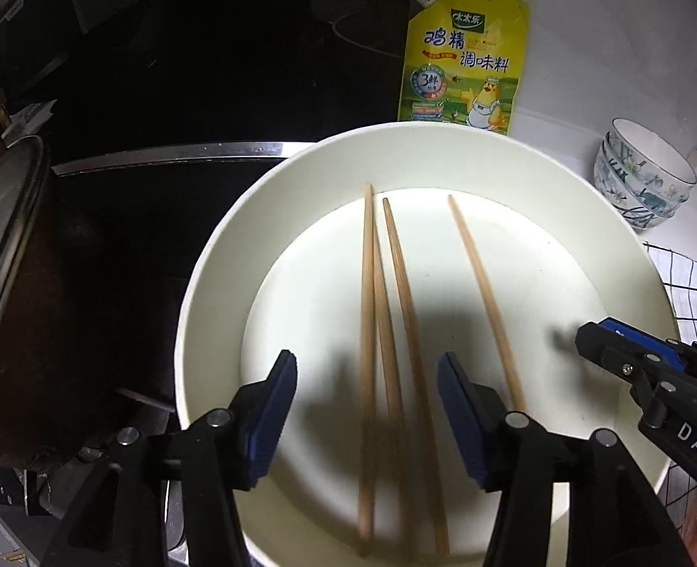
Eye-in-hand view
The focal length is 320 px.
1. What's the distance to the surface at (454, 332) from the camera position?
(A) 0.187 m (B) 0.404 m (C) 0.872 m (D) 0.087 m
(A) 0.187 m
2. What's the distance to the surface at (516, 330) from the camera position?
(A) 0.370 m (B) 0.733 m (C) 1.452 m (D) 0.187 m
(D) 0.187 m
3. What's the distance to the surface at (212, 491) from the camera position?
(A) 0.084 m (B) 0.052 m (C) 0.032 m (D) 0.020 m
(B) 0.052 m
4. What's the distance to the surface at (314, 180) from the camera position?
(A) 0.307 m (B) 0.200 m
(B) 0.200 m
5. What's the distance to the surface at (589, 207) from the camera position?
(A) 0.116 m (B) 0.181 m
(B) 0.181 m
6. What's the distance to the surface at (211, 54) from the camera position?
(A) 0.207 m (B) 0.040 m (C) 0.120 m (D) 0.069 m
(A) 0.207 m
